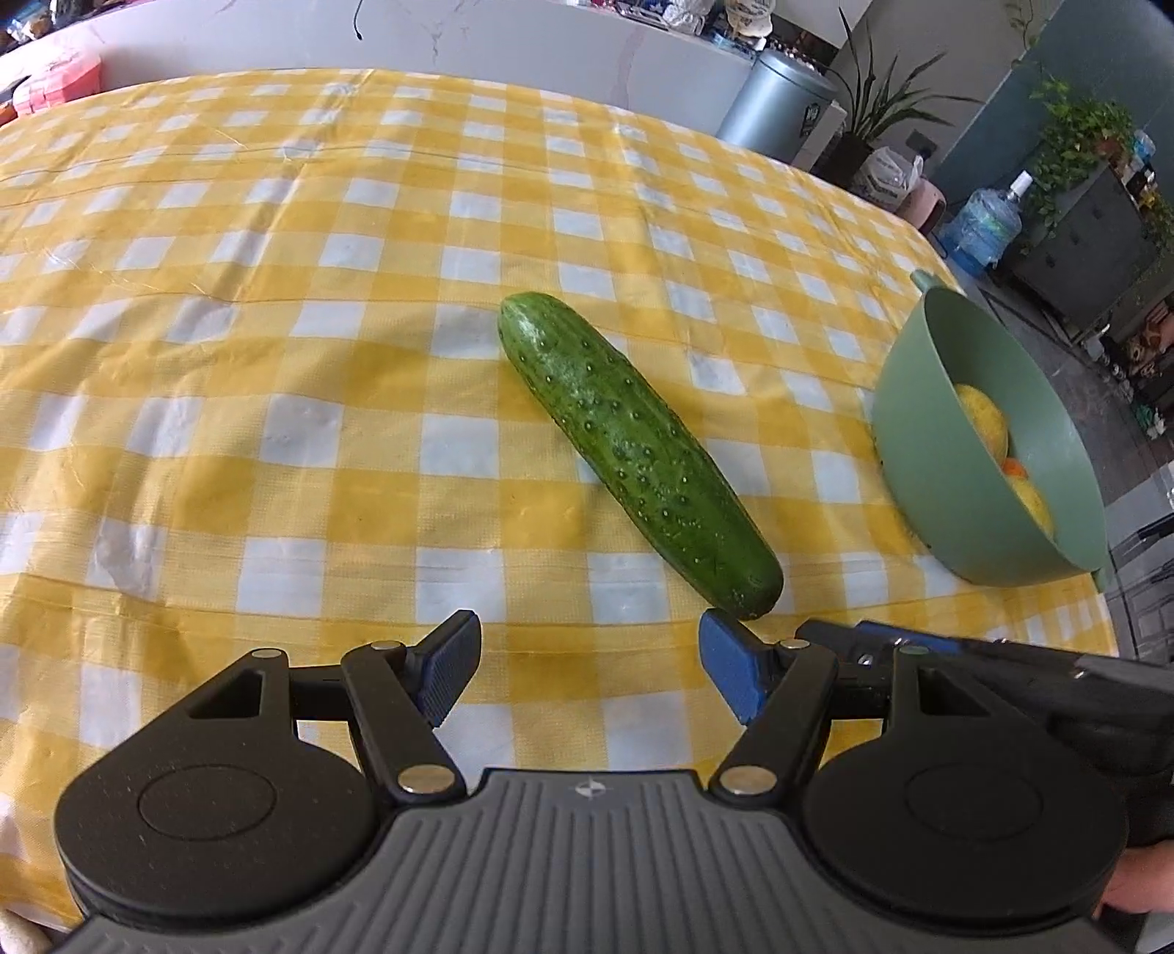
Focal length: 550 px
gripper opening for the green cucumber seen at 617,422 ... 3.7 centimetres
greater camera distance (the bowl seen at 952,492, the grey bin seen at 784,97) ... the grey bin
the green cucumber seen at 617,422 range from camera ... 19.5 centimetres
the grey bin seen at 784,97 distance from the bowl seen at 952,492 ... 147.0 centimetres
